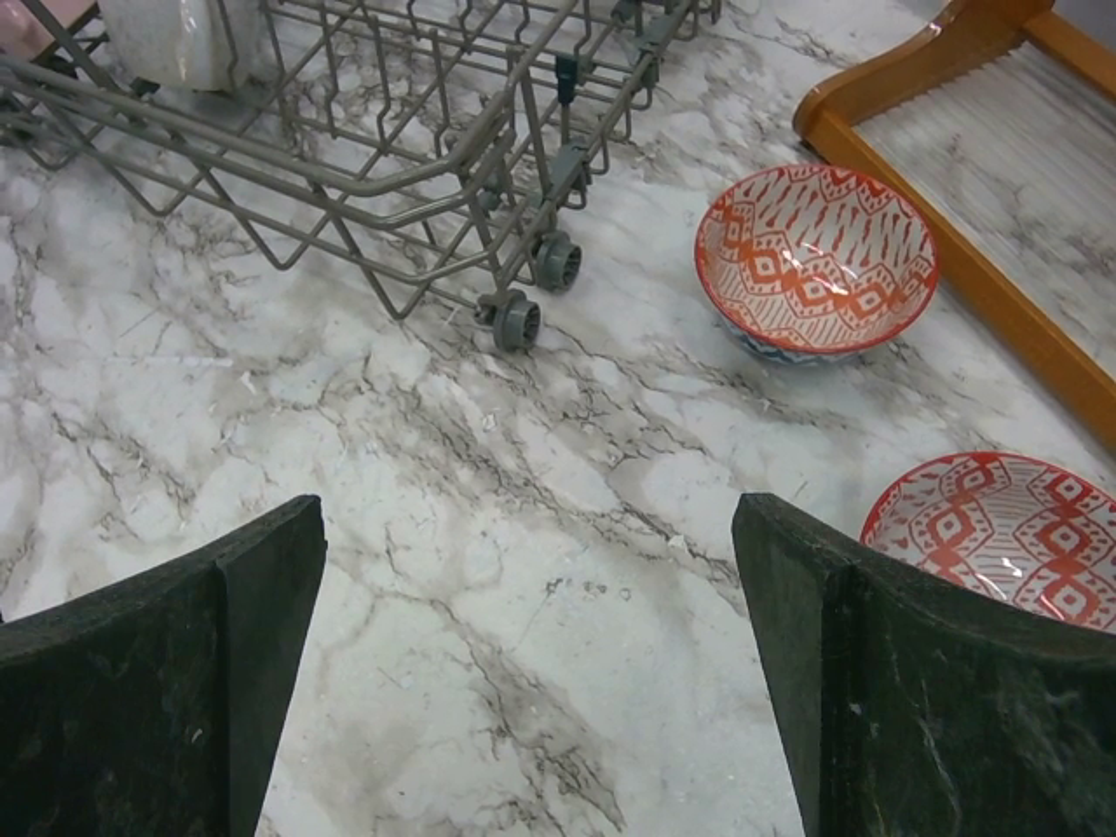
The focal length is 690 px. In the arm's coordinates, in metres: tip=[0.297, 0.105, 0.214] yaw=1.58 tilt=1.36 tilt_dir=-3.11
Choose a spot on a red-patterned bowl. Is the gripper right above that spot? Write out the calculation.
Red-patterned bowl: at (815, 260)
Where the gripper would land: (588, 652)
Error right in the image ≈ 0.138 m
Error up in the image ≈ 0.207 m
Image right, in the arm's axes = (cos(yaw), sin(yaw)) = (cos(1.58), sin(1.58)) = (-0.009, 1.000)
Image up, in the arm's axes = (-sin(yaw), cos(yaw)) = (-1.000, -0.009)
Move = error right * image right + error up * image up = 0.138 * (-0.009, 1.000) + 0.207 * (-1.000, -0.009) = (-0.208, 0.136) m
Target = tip + move = (0.297, 0.105) + (-0.208, 0.136) = (0.089, 0.241) m
Distance to move = sqrt((-0.208)^2 + 0.136^2) = 0.249 m
Lined up (within 0.02 m)? 0.249 >= 0.02, so no
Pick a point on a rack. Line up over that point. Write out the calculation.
Rack: at (412, 140)
Where the gripper would land: (588, 652)
Error right in the image ≈ -0.116 m
Error up in the image ≈ 0.355 m
Image right, in the arm's axes = (cos(yaw), sin(yaw)) = (cos(1.58), sin(1.58)) = (-0.009, 1.000)
Image up, in the arm's axes = (-sin(yaw), cos(yaw)) = (-1.000, -0.009)
Move = error right * image right + error up * image up = -0.116 * (-0.009, 1.000) + 0.355 * (-1.000, -0.009) = (-0.354, -0.119) m
Target = tip + move = (0.297, 0.105) + (-0.354, -0.119) = (-0.057, -0.014) m
Distance to move = sqrt((-0.354)^2 + (-0.119)^2) = 0.373 m
Lined up before the move (within 0.02 m)? 0.373 >= 0.02, so no
